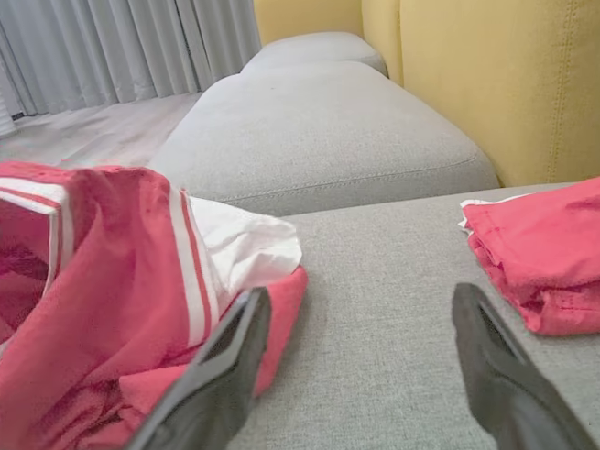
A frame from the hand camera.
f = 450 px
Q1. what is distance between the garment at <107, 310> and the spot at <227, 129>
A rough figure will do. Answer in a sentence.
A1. The distance of the garment at <107, 310> from the spot at <227, 129> is about 0.64 metres.

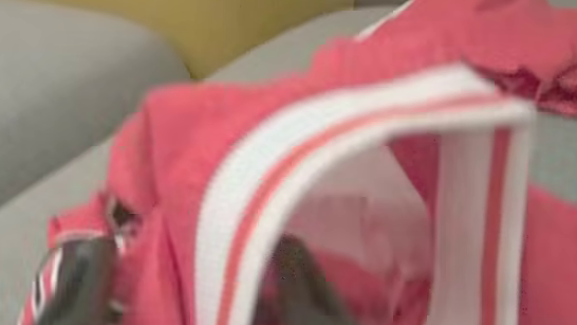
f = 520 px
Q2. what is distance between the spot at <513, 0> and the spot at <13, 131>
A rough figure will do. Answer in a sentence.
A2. The distance of the spot at <513, 0> from the spot at <13, 131> is about 0.42 metres.

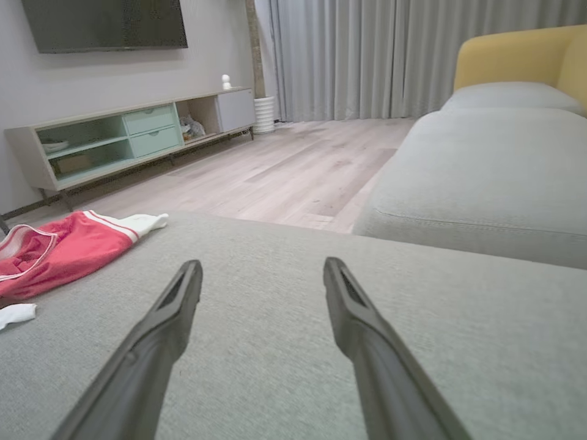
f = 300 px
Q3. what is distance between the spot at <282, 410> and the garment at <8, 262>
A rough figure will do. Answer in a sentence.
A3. The distance of the spot at <282, 410> from the garment at <8, 262> is about 0.40 metres.

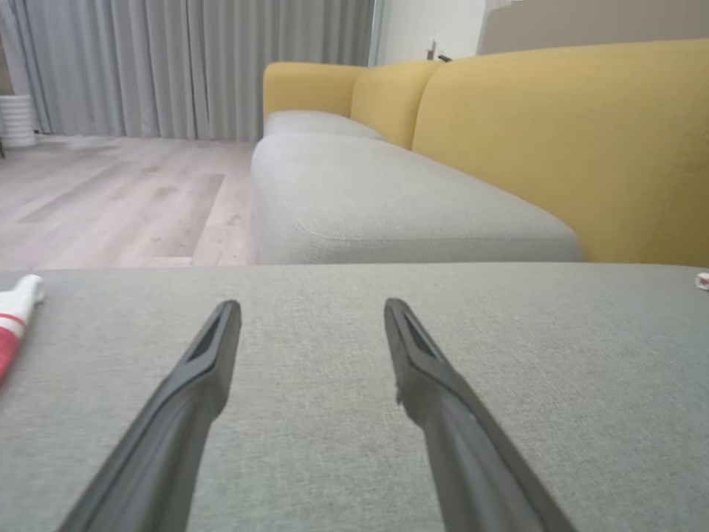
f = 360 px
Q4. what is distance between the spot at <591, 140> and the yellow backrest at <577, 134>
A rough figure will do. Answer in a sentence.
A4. The distance of the spot at <591, 140> from the yellow backrest at <577, 134> is about 0.04 metres.

